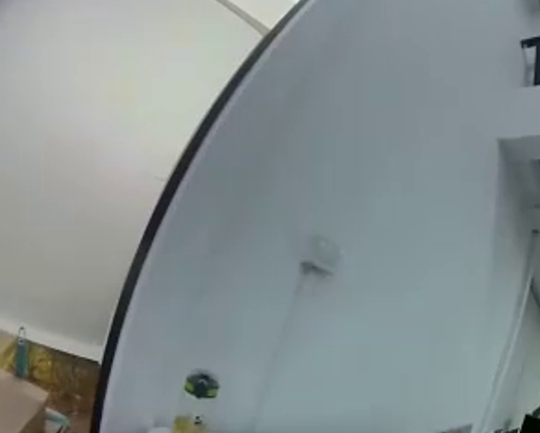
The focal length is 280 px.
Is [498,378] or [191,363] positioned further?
[498,378]

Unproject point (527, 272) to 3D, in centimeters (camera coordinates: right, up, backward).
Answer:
(198.7, -30.8, -156.5)

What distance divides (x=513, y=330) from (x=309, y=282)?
1942 millimetres

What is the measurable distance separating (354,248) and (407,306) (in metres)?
0.343

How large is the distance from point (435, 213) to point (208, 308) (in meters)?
0.866

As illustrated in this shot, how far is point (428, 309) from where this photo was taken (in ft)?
3.034

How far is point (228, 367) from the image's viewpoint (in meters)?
0.591

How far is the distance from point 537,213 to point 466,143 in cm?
120.6

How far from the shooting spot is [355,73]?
2.659 feet

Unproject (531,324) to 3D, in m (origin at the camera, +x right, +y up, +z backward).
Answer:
(3.110, -1.122, -2.213)

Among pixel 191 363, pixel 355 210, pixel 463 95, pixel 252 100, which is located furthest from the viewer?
pixel 463 95

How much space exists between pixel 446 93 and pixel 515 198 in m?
1.001

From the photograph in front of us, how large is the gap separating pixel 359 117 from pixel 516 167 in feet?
4.501

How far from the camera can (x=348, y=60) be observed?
0.801 metres

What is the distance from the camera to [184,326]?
56.0 centimetres

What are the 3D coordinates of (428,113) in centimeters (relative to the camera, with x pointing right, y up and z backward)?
(54.9, 41.9, -96.1)

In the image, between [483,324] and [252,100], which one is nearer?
[252,100]

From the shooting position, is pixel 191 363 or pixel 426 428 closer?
pixel 191 363

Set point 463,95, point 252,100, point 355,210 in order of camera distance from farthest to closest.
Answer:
point 463,95, point 355,210, point 252,100

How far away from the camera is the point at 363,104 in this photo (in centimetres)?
81.7

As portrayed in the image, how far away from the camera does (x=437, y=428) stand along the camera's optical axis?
0.948m

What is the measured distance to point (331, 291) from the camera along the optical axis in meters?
0.730

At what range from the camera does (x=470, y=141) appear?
1.116 metres
